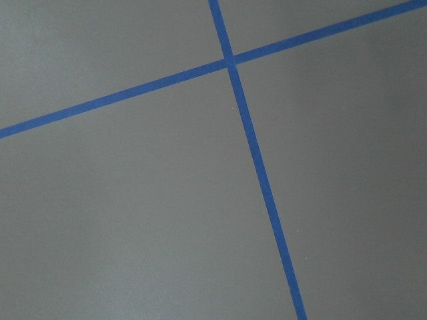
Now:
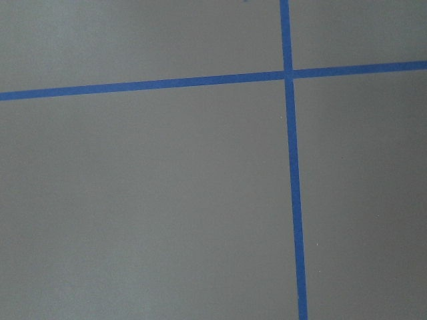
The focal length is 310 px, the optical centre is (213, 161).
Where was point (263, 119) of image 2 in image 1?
[214, 115]
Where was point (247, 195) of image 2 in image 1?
[215, 196]
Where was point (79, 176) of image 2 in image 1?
[45, 212]
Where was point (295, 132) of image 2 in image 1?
[251, 120]
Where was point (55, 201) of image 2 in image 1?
[27, 241]
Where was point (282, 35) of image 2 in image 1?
[214, 20]
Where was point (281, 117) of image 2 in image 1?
[232, 108]
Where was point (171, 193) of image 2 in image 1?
[138, 210]
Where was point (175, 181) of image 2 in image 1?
[139, 198]
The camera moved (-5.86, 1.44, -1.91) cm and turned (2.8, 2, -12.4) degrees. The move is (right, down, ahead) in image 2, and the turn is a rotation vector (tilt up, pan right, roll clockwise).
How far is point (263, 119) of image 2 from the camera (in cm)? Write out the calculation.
In image 1: (214, 115)
Lens distortion: small
With the camera's turn undone = (214, 115) rotated by (-2.8, -2, 12.4) degrees = (211, 130)
Disparity in x = 211 - 263 = -52 px
Pixels from centre = 211 - 213 = -2 px
Depth = (focal length × move right - pixels from centre × move ahead) / disparity = (310 × (-5.86) - (-2) × (-1.91)) / (-52) = (-1816.6 - 3.82) / (-52) = -1820.42 / (-52) = 35.0 cm
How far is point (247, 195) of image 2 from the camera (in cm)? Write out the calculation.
In image 1: (215, 196)
Lens distortion: small
With the camera's turn undone = (215, 196) rotated by (-2.8, -2, 12.4) degrees = (195, 210)
Disparity in x = 195 - 247 = -52 px
Pixels from centre = 195 - 213 = -18 px
Depth = (focal length × move right - pixels from centre × move ahead) / disparity = (310 × (-5.86) - (-18) × (-1.91)) / (-52) = (-1816.6 - 34.38) / (-52) = -1850.98 / (-52) = 35.6 cm
